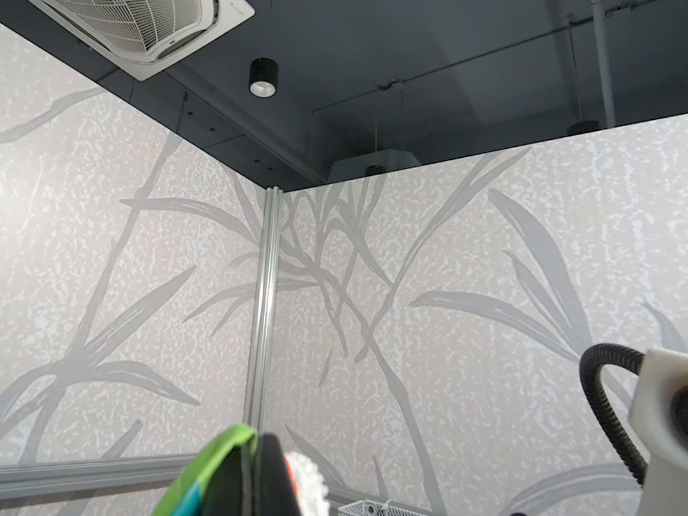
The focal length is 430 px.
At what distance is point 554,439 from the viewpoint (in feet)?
2.357

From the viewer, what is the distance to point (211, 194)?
876 millimetres

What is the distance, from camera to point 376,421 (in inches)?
32.95

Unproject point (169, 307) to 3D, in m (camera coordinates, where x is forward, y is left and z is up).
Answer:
(0.768, 0.325, -0.087)

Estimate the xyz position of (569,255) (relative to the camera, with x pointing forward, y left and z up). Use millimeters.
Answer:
(755, -334, 9)

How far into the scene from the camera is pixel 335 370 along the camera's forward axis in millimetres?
893

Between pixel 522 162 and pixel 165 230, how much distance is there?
64.0 cm

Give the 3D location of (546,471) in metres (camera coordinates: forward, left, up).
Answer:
(0.713, -0.271, -0.275)

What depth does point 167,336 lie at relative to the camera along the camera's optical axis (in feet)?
2.500

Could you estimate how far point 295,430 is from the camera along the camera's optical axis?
2.962 ft

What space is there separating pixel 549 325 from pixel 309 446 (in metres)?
0.468

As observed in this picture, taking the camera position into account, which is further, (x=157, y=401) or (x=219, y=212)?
(x=219, y=212)

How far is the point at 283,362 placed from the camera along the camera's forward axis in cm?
94.8

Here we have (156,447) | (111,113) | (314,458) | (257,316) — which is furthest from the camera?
(257,316)

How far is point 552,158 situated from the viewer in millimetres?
787

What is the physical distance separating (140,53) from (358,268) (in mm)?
2045

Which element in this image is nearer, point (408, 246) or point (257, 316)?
point (408, 246)

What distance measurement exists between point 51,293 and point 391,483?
2.046ft

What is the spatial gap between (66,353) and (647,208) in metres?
0.872

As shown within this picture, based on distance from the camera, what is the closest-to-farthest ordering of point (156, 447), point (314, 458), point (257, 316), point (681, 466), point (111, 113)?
point (681, 466), point (111, 113), point (156, 447), point (314, 458), point (257, 316)

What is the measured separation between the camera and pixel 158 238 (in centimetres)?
75.2

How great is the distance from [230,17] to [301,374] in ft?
5.922

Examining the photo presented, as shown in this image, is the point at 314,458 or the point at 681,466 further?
the point at 314,458
